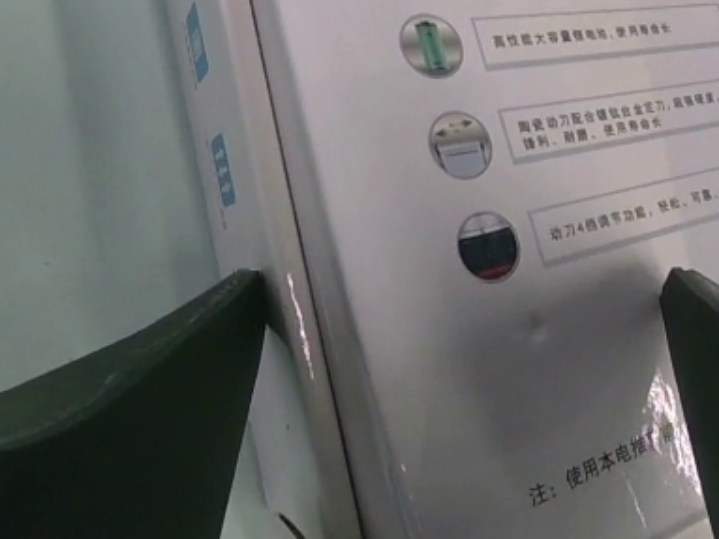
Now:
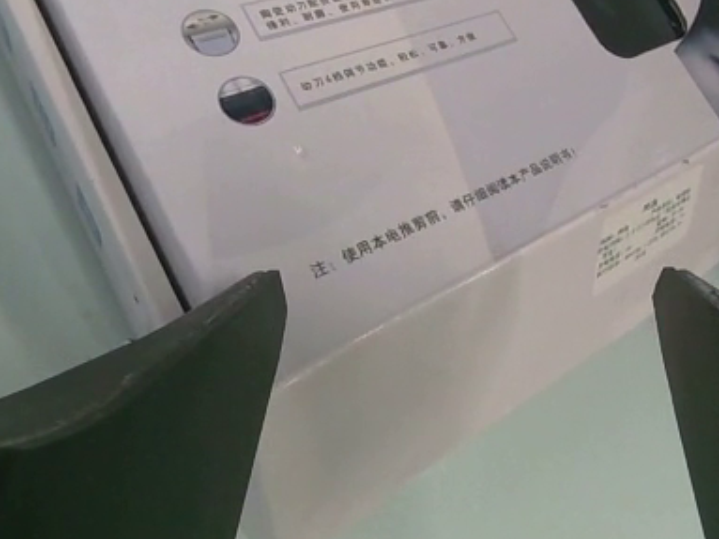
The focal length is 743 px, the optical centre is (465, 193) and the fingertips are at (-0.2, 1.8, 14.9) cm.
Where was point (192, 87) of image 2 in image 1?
[431, 218]
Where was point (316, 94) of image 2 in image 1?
[565, 247]
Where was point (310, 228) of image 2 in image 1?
[535, 434]
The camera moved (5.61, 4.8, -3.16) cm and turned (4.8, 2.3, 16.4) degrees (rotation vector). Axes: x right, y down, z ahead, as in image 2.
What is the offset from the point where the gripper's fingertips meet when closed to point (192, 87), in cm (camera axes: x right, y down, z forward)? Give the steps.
Match in image 1: (431, 218)
Lens distortion: small
Without the rotation = (431, 218) rotated by (-4.8, -2.3, -16.4) degrees = (419, 293)
Shift in x = 419 - 192 = 227 px
Pixels from centre = 419 - 465 = -46 px
Depth = (focal length · move right - pixels from centre · move ahead) / shift = (743 · 5.61 - (-46) · (-3.16)) / 227 = (4168.23 - 145.36) / 227 = 4022.87 / 227 = 17.7 cm
Right of the camera = (x - centre x) · depth / focal length = (192 - 465) · 17.7 / 743 = -6.5 cm
Down from the camera = (y - centre y) · depth / focal length = (87 - 193) · 17.7 / 743 = -2.5 cm
Offset = (right, down, depth) - fingertips = (-6.5, -2.5, 17.7) - (-0.2, 1.8, 14.9) = (-6.3, -4.3, 2.8) cm
Between the fingers? no
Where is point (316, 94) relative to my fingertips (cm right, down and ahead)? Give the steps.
Match in image 1: (565, 247)
Lens distortion: small
Without the rotation = (565, 247) rotated by (-4.8, -2.3, -16.4) degrees = (556, 282)
Shift in x = 556 - 316 = 240 px
Pixels from centre = 556 - 465 = 91 px
Depth = (focal length · move right - pixels from centre · move ahead) / shift = (743 · 5.61 - 91 · (-3.16)) / 240 = (4168.23 - (-287.56)) / 240 = 4455.79 / 240 = 18.6 cm
Right of the camera = (x - centre x) · depth / focal length = (316 - 465) · 18.6 / 743 = -3.7 cm
Down from the camera = (y - centre y) · depth / focal length = (94 - 193) · 18.6 / 743 = -2.5 cm
Offset = (right, down, depth) - fingertips = (-3.7, -2.5, 18.6) - (-0.2, 1.8, 14.9) = (-3.5, -4.3, 3.7) cm
Between the fingers? no
